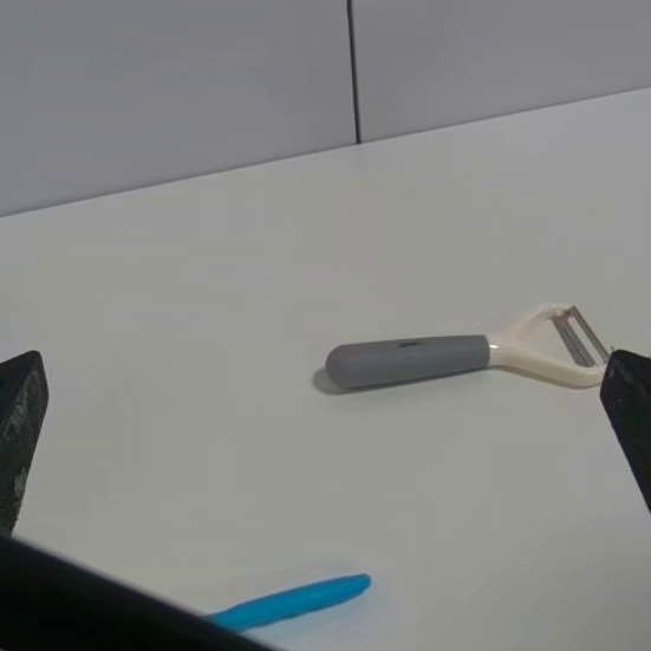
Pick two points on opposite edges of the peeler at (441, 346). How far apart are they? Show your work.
Actual span ≈ 14.0 cm
Edge pixels: (334, 347), (604, 345)
Span in pixels = √((604 − 334)² + (347 − 345)²) = 270 px
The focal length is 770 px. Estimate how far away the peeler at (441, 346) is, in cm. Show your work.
Depth = focal length × actual span / span in pixels = 770 × 14.0 / 270 = 39.9 cm
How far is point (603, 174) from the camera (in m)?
0.525
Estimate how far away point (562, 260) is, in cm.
46.1
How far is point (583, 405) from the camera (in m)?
0.374
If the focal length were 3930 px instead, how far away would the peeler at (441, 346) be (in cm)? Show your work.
Depth = focal length × actual span / span in pixels = 3930 × 14.0 / 270 = 203.8 cm
